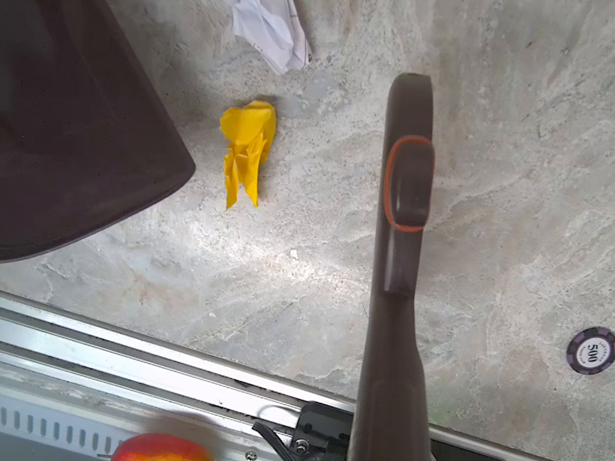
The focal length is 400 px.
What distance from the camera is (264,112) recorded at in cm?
27.2

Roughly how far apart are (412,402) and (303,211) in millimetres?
206

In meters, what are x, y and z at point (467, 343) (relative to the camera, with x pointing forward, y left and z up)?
(0.294, -0.130, -0.086)

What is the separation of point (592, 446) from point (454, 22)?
341 millimetres

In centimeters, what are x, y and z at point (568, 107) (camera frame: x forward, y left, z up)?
(24.5, -17.0, 7.4)

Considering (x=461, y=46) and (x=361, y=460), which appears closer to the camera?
(x=361, y=460)

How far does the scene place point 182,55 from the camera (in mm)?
282

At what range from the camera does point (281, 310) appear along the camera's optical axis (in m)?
0.313

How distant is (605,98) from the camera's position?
24.0cm

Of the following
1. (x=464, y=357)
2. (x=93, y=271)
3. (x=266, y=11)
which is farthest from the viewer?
(x=93, y=271)

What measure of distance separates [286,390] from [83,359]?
0.167m

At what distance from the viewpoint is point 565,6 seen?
0.769ft

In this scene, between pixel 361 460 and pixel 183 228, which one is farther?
pixel 183 228

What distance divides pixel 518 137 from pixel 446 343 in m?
0.152

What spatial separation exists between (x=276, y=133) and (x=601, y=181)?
0.736 ft

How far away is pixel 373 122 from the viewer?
269 mm

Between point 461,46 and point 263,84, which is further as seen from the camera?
point 263,84

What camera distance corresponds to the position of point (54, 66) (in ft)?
0.764

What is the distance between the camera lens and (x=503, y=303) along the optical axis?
11.05 inches

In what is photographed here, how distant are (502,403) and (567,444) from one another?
0.249 ft

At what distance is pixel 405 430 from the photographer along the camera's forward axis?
8.7 centimetres

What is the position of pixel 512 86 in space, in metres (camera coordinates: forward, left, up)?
(0.249, -0.132, 0.085)

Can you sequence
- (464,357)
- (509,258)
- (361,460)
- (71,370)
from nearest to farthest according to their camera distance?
(361,460), (509,258), (464,357), (71,370)
